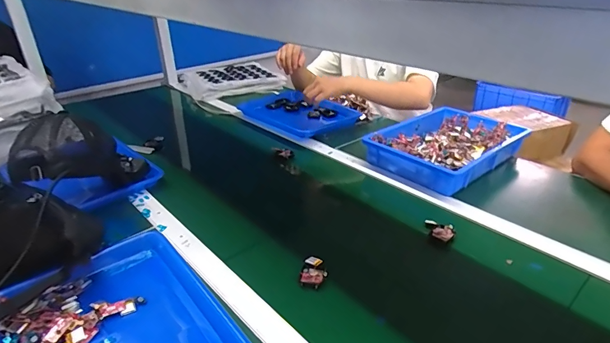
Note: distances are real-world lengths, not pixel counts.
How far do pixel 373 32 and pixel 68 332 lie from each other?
0.50 meters

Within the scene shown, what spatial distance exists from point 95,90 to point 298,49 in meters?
1.19

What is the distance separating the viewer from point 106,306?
50.5 cm

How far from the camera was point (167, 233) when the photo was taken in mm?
664

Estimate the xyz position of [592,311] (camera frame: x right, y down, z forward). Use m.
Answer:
(0.395, 0.192, 0.522)

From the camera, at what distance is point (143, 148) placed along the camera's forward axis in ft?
3.14

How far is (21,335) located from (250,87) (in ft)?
3.28

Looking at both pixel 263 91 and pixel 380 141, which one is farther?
pixel 263 91

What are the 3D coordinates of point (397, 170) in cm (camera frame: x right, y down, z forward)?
(19.8, -0.3, 81.7)

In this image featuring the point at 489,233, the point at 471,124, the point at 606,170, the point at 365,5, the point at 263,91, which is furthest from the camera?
the point at 263,91

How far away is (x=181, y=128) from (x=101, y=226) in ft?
2.93

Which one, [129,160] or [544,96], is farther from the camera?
[544,96]

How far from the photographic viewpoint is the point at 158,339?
0.48 metres

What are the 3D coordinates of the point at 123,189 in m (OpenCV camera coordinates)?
(-0.357, 0.036, 0.751)

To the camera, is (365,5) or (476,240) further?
(476,240)

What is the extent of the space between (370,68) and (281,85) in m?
0.35

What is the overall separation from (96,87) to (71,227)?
1515 mm

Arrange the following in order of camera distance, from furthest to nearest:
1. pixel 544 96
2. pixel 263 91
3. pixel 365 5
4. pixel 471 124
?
pixel 544 96, pixel 263 91, pixel 471 124, pixel 365 5

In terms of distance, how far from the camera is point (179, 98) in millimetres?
1433

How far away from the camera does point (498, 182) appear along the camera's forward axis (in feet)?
2.81

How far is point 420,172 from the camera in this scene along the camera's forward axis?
77.7 centimetres

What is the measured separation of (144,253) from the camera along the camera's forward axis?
62.1 cm

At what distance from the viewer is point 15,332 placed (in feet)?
1.58
